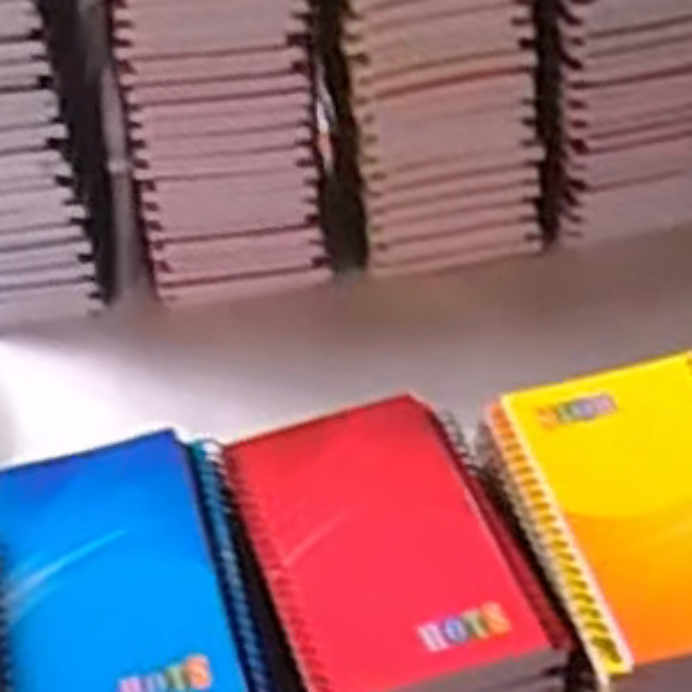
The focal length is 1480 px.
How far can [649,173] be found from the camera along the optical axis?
785 millimetres

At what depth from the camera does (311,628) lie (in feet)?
1.668

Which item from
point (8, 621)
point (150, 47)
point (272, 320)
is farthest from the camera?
point (272, 320)

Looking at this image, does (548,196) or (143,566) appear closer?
(143,566)

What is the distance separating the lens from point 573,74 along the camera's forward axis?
0.744 meters

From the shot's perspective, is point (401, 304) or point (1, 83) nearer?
point (1, 83)

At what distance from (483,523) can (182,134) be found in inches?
11.16

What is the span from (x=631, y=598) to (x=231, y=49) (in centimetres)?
33.0

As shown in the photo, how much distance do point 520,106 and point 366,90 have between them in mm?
79

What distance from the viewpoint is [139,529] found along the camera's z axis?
529 millimetres

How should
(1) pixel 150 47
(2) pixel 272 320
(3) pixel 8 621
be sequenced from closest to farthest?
(3) pixel 8 621 → (1) pixel 150 47 → (2) pixel 272 320

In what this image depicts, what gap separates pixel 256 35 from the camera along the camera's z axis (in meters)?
0.699

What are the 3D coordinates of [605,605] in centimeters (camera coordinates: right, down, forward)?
(8.8, 8.8, 50.9)

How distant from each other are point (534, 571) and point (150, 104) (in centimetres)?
31.5

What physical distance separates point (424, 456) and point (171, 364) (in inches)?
8.60

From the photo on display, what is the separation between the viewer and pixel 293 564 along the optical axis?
0.527 meters

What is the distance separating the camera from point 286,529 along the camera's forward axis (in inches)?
21.18

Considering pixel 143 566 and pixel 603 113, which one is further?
pixel 603 113

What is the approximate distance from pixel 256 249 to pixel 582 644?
32.6 centimetres

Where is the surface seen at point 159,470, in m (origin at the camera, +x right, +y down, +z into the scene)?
(-0.070, 0.047, 0.552)

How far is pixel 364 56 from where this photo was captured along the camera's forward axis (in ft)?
2.355

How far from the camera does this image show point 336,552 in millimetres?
529

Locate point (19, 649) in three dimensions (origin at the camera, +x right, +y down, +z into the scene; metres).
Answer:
(-0.110, 0.103, 0.492)
